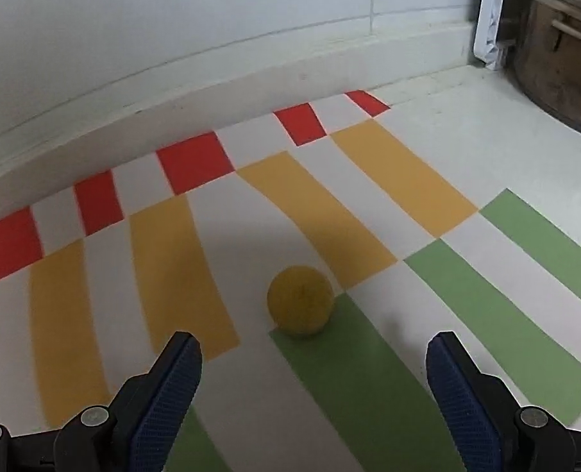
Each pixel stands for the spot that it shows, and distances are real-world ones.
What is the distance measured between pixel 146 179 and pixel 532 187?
9.84 inches

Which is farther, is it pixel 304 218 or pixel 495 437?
pixel 304 218

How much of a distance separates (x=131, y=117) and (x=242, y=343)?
158mm

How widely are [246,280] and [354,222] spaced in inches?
2.60

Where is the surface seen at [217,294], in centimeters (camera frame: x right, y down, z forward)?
(-3.5, 2.8, 18.5)

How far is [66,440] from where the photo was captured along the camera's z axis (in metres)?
0.064

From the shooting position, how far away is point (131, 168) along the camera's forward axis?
24.0 centimetres

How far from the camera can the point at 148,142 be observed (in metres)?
0.243

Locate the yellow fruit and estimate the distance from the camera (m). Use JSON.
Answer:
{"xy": [300, 299], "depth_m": 0.156}

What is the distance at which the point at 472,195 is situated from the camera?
21.4cm

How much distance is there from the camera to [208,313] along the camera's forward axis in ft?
0.583

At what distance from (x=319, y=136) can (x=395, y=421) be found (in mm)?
190

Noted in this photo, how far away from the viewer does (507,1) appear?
0.935ft

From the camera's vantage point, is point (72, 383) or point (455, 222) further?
point (455, 222)

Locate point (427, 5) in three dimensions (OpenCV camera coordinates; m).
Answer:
(0.125, -0.215, 0.307)

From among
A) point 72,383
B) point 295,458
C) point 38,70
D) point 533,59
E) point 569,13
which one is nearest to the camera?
point 295,458

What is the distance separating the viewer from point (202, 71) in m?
0.247

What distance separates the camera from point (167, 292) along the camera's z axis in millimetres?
187
